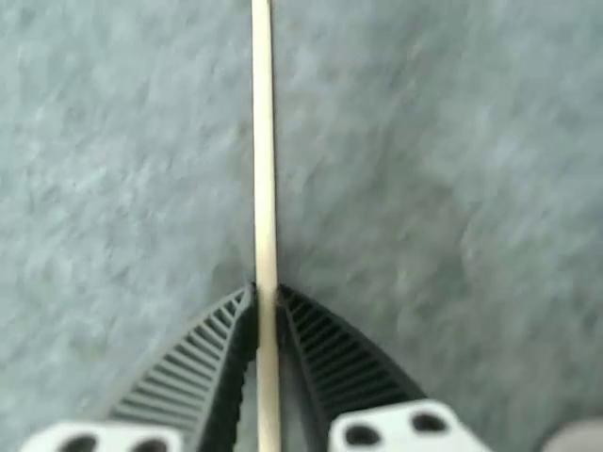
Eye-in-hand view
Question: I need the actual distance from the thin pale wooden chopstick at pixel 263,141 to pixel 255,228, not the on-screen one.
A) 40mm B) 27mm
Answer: B)

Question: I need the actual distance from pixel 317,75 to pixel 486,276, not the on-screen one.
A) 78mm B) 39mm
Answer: A)

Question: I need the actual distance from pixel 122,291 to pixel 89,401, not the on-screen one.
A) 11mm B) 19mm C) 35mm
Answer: C)

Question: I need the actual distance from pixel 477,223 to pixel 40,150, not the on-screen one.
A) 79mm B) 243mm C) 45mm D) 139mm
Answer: D)

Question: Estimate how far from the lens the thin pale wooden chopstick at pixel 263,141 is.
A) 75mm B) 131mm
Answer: B)

